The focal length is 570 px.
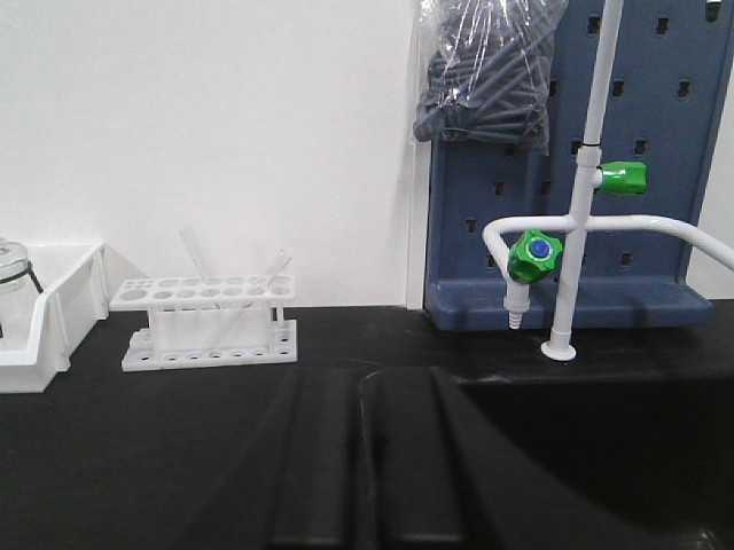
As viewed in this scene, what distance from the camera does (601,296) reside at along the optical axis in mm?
826

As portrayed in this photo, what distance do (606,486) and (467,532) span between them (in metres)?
0.812

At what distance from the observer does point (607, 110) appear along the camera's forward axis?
78.1cm

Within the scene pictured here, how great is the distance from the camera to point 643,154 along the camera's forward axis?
80.7 centimetres

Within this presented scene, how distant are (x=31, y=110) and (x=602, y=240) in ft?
2.666

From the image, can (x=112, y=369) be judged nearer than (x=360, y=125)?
Yes

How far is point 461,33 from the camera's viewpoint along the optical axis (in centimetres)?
69.1

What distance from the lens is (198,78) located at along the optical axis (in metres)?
0.752

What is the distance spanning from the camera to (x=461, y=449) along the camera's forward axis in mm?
85

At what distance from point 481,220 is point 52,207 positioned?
609 millimetres

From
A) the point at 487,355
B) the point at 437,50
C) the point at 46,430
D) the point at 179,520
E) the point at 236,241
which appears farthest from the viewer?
the point at 236,241

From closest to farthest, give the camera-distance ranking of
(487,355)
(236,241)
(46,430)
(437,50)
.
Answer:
1. (46,430)
2. (437,50)
3. (487,355)
4. (236,241)

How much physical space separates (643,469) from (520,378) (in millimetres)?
222

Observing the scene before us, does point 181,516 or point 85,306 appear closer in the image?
point 181,516

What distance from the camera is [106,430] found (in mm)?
617

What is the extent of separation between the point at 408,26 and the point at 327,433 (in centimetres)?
73.9

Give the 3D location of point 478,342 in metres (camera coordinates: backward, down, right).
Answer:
(-0.795, 0.122, 0.156)

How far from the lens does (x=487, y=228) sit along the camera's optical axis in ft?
2.195

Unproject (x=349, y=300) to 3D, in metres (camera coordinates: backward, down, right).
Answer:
(-0.894, 0.072, -0.028)

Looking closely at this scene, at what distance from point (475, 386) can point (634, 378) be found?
0.666 feet

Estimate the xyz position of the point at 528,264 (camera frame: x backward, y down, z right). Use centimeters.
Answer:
(-50.2, 0.8, 14.2)

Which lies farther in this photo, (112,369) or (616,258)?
(616,258)

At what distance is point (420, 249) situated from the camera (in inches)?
33.68
